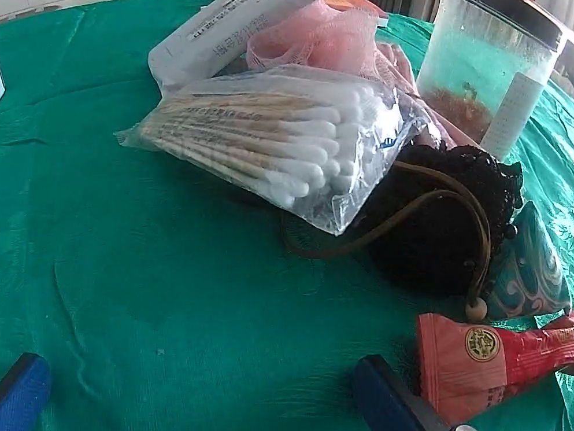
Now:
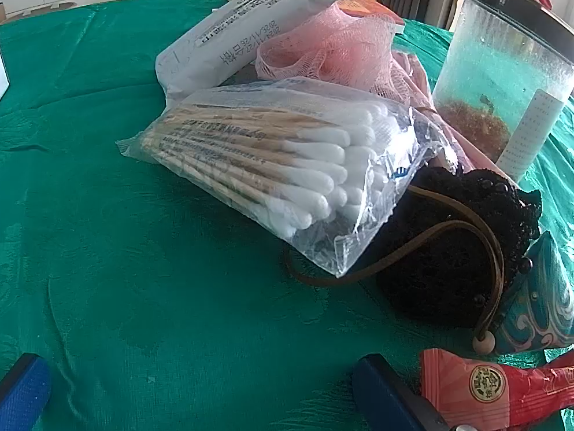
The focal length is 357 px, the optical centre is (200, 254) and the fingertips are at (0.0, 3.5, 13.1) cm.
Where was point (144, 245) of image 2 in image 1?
[147, 227]
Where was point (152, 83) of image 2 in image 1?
[146, 77]
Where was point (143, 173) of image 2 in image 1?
[141, 161]
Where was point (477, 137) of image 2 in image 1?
[461, 121]
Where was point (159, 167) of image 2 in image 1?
[159, 154]
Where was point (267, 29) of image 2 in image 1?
[257, 23]
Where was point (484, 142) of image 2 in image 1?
[468, 125]
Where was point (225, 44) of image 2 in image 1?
[217, 38]
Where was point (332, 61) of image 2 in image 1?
[319, 51]
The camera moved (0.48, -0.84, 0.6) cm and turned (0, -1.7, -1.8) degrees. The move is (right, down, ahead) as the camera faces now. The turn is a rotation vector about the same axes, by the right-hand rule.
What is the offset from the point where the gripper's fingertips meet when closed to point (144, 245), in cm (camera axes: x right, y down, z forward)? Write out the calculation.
In image 1: (147, 227)
Lens distortion: small
Corrected for the turn = (147, 227) rotated by (0, 1.7, 1.8) degrees = (159, 226)
Parallax in y = 226 − 245 = -19 px
Pixels from centre = 226 − 254 = -28 px
Depth = (focal length × move down − pixels from centre × move ahead) / parallax = (357 × (-0.84) − (-28) × 0.6) / (-19) = (-299.88 − (-16.8)) / (-19) = -283.08 / (-19) = 14.9 cm
Right of the camera = (x − centre x) × depth / focal length = (144 − 200) × 14.9 / 357 = -2.3 cm
Down from the camera = (y − centre y) × depth / focal length = (245 − 254) × 14.9 / 357 = -0.4 cm
Offset = (right, down, depth) − fingertips = (-2.3, -0.4, 14.9) − (0.0, 3.5, 13.1) = (-2.3, -3.9, 1.8) cm
If I closed now, would that point be between the fingertips? no
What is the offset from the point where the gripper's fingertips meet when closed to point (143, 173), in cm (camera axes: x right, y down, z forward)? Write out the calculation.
In image 1: (141, 161)
Lens distortion: too large to triangulate
Depth by eye ≈ 16.5 cm
Right of the camera ≈ -2.7 cm
Down from the camera ≈ -3.9 cm
Offset = (right, down, depth) − fingertips = (-2.7, -3.9, 16.5) − (0.0, 3.5, 13.1) = (-2.7, -7.4, 3.4) cm
If I closed now, would that point be between the fingertips? no
